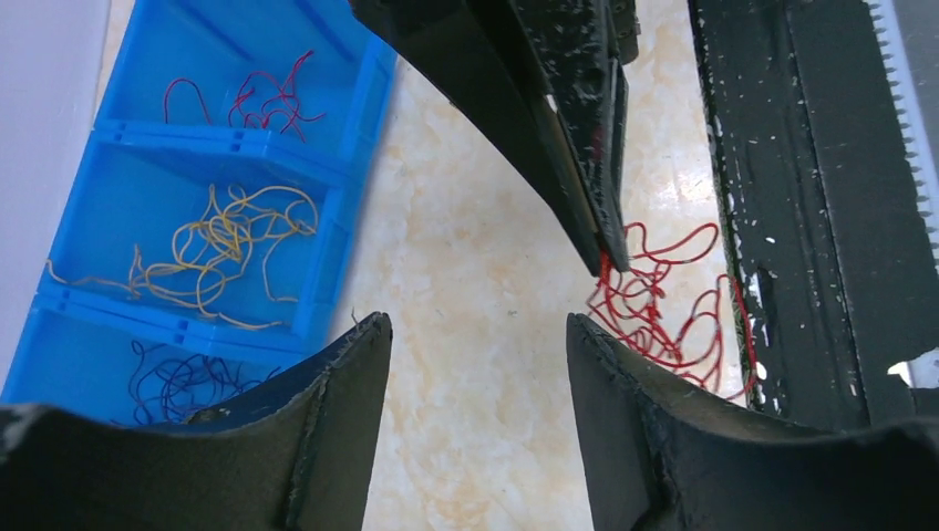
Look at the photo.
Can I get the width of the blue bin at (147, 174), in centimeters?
Something like 16.2 cm.
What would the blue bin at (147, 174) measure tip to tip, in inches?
I make the blue bin at (147, 174) about 9.9 in.
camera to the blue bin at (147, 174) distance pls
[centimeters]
46.7 cm from the camera.
